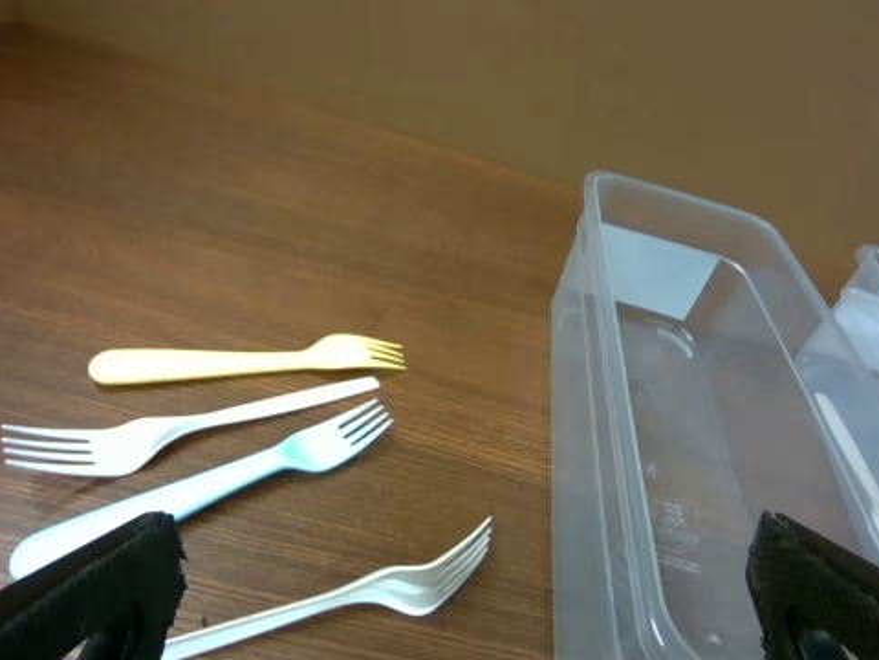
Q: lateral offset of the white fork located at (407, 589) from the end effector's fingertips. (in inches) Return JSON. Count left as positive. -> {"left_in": 0.9}
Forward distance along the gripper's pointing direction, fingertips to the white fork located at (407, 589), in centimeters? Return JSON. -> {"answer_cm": 10.1}
